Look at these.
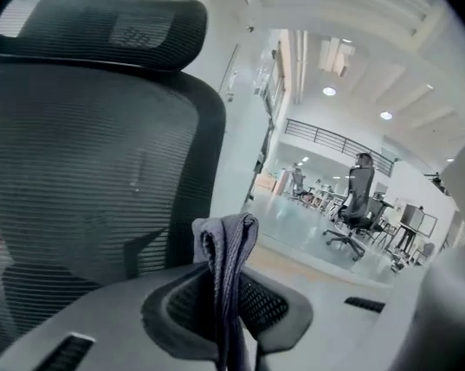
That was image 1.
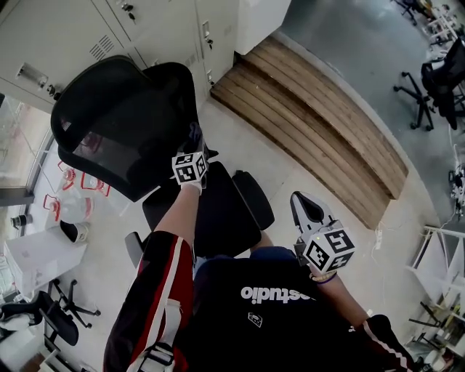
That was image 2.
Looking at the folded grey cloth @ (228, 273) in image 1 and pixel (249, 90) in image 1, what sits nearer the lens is the folded grey cloth @ (228, 273) in image 1.
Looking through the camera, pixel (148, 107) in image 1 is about 15.2 cm away.
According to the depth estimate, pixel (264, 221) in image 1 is 161.6 cm from the camera.
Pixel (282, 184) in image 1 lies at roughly 466.6 cm from the camera.
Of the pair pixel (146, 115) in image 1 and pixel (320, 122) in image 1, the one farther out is pixel (320, 122) in image 1.
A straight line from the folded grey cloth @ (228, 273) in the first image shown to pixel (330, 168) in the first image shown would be 758.0 cm long.
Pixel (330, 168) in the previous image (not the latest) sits 582.0 cm from the camera.
